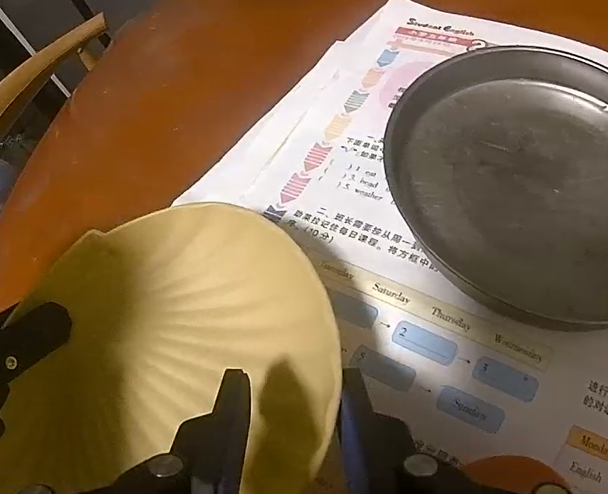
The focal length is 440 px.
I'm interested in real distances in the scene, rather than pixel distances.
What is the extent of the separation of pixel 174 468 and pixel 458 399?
0.09 meters

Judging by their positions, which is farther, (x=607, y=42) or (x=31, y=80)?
(x=31, y=80)

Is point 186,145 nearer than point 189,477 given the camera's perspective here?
No

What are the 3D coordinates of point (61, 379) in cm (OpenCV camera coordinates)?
(-9.7, 5.2, 14.9)

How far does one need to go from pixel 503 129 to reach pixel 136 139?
8.17 inches

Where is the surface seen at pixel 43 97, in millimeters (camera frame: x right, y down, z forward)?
(-989, -585, 1392)

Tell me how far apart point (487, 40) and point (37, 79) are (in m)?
0.63

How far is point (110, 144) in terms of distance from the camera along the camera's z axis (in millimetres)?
258

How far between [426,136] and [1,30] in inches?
62.71

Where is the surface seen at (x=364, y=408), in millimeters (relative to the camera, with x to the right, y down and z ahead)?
(14, 37, 97)

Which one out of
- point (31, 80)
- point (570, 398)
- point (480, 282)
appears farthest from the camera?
point (31, 80)

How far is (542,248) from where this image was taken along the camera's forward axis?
0.15 meters

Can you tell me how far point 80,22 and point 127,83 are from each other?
97.4 cm

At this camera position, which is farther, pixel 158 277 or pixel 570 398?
pixel 158 277

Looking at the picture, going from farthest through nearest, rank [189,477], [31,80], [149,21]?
[31,80]
[149,21]
[189,477]

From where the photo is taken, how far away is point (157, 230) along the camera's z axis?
0.17 meters

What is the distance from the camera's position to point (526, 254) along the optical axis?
0.485ft

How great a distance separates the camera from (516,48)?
0.18m

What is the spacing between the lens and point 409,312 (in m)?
0.15

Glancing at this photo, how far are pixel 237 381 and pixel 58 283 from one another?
10.2cm

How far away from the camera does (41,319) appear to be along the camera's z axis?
14.8 cm

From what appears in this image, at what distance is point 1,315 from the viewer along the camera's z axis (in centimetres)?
15.6

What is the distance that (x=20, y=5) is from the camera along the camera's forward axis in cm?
97.5
